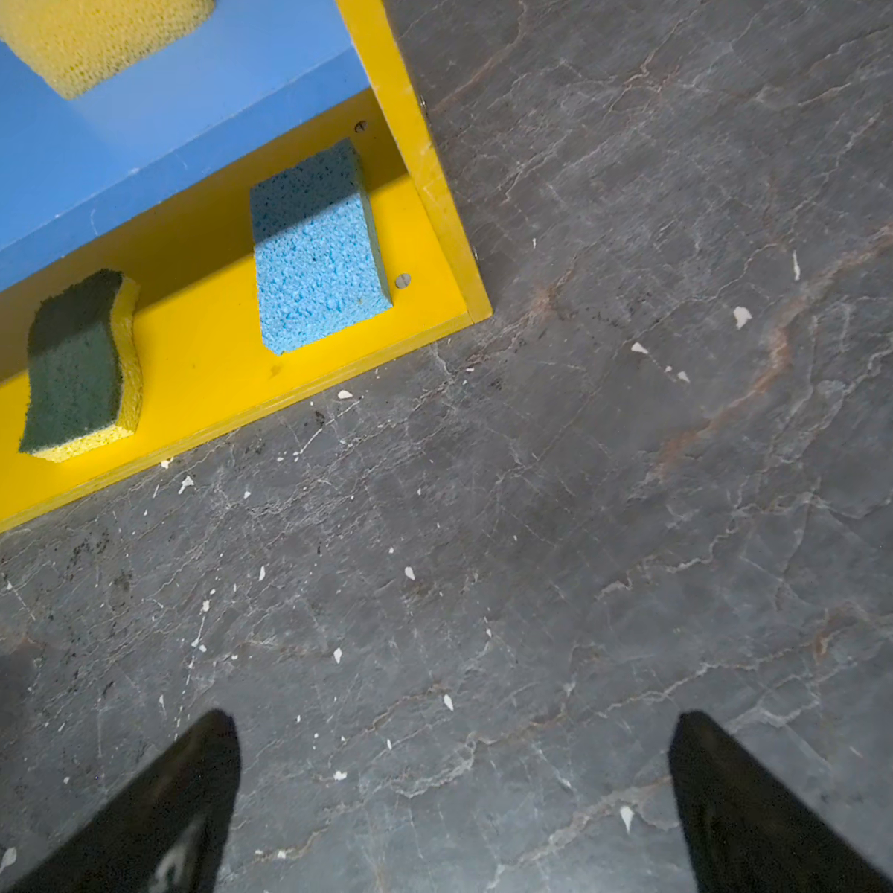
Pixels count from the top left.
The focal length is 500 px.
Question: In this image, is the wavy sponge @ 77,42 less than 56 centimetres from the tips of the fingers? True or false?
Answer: True

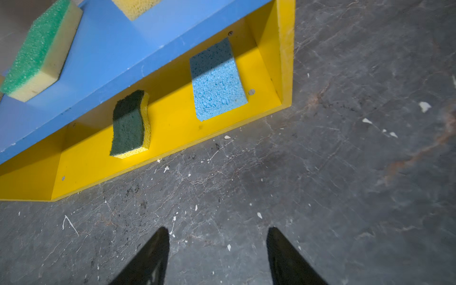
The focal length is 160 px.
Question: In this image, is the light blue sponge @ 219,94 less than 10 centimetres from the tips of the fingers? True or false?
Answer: False

